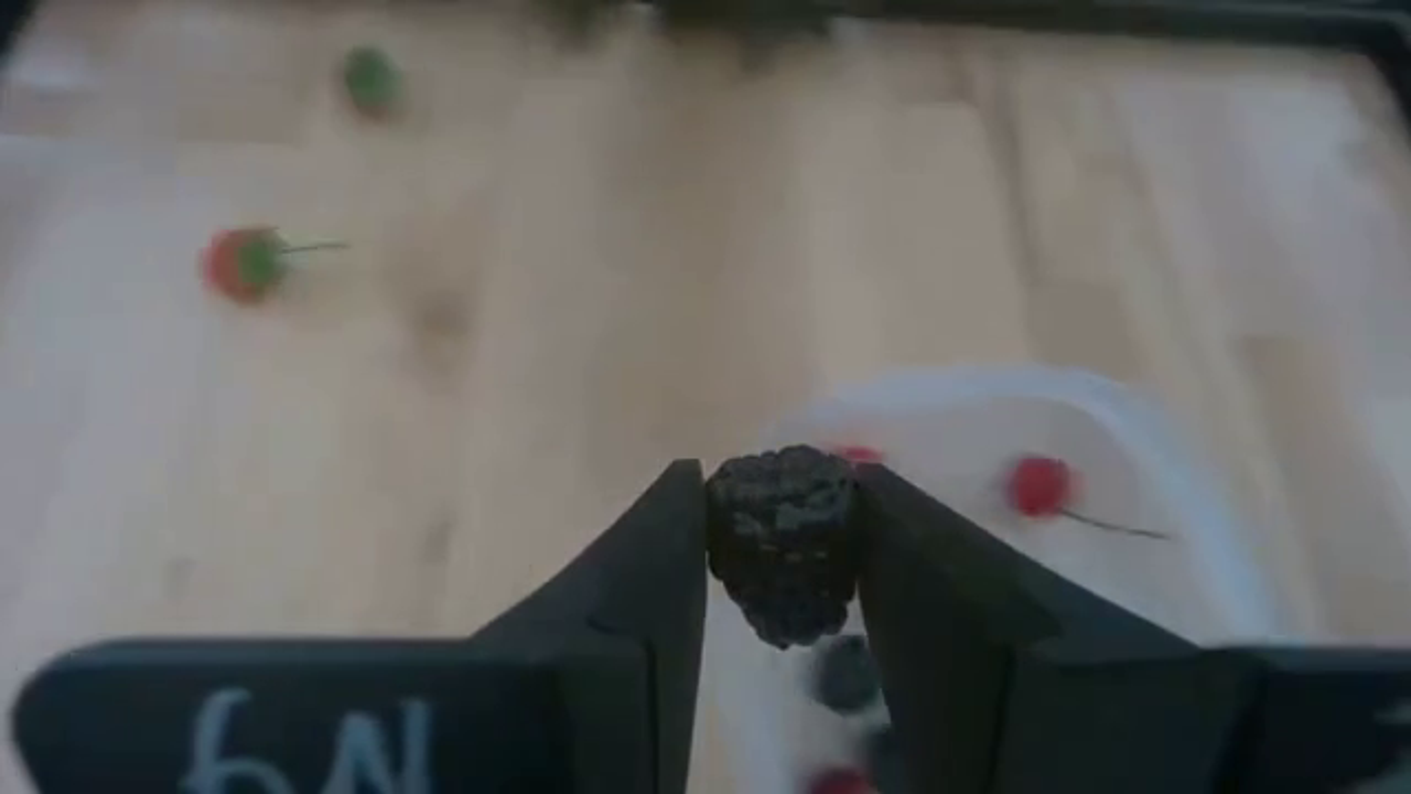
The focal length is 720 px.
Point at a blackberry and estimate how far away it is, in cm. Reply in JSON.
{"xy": [779, 541], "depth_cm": 9.4}
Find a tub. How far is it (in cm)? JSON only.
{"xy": [1149, 477], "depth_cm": 27.1}
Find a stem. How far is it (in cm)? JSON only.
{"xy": [1114, 528], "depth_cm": 26.7}
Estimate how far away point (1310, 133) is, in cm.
36.6
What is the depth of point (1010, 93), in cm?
36.1
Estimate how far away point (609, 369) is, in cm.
28.4
